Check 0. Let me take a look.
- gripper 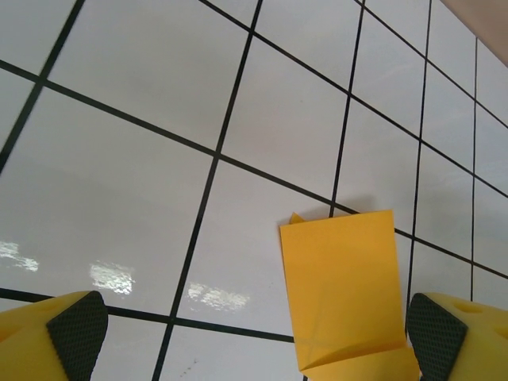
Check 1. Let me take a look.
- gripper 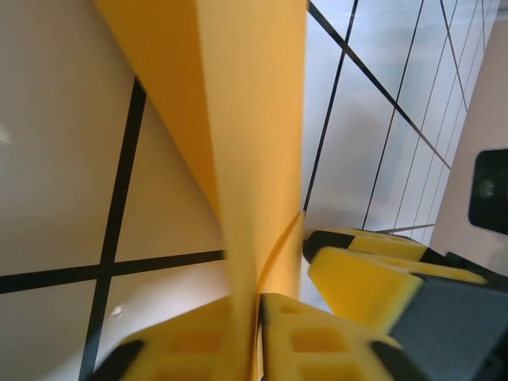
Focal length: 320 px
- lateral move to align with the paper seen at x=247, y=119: 0.3 cm to the left
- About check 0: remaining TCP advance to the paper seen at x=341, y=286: 10.4 cm
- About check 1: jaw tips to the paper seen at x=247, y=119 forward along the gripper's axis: 3.3 cm
